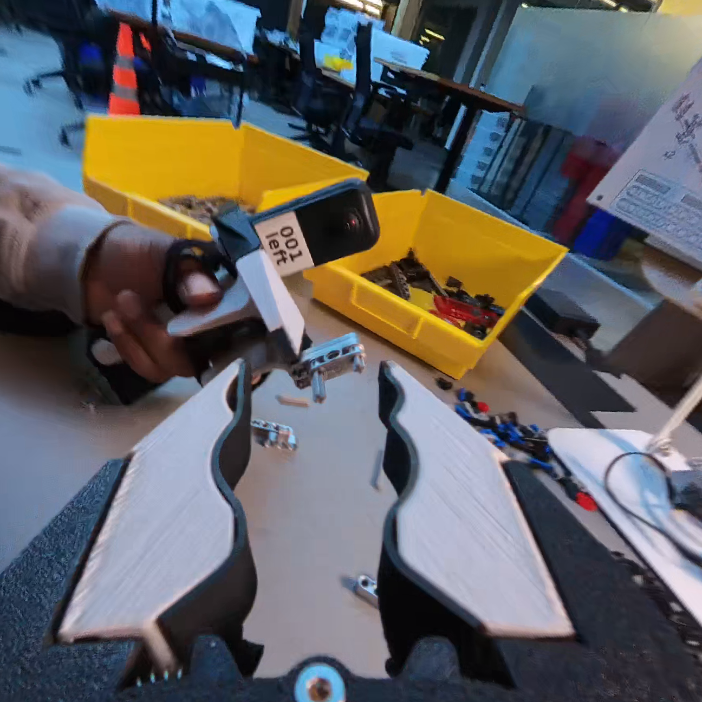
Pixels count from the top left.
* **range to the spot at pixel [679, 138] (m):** 0.348
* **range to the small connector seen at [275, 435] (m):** 0.289
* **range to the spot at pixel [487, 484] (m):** 0.087
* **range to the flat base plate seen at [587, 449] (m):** 0.407
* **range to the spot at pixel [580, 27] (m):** 5.003
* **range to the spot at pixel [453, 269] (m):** 0.686
